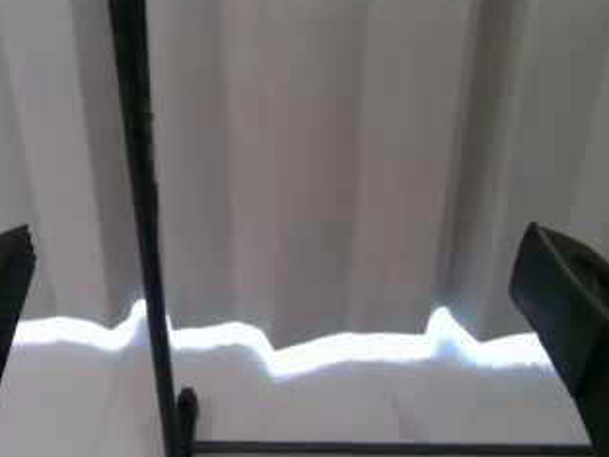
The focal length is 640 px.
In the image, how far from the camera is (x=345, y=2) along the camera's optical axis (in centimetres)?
100.7

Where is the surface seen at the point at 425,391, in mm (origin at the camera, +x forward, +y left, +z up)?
(1190, -217, -302)

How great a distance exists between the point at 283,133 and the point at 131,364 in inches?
21.03

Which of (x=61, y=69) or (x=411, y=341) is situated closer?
(x=61, y=69)

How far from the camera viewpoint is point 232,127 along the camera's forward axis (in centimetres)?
110.2

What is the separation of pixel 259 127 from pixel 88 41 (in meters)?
0.317

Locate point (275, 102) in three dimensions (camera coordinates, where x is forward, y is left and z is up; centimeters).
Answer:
(106.6, 5.2, 20.7)

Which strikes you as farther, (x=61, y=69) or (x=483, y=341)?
(x=483, y=341)

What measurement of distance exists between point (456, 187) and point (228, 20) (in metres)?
0.482

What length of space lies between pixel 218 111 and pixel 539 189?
0.560m

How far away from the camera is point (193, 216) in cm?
117.2

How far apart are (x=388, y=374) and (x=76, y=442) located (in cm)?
58.2

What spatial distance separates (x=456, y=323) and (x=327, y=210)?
362mm

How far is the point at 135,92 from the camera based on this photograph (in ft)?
2.133

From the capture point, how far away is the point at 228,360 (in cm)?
122.6

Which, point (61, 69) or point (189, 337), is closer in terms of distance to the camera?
point (61, 69)

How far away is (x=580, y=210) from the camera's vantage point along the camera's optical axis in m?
1.157

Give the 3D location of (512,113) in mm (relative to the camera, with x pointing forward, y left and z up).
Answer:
(1083, -329, 182)

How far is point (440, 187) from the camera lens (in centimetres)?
113.8

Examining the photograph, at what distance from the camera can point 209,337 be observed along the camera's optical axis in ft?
4.148

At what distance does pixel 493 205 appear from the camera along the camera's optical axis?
3.792 ft
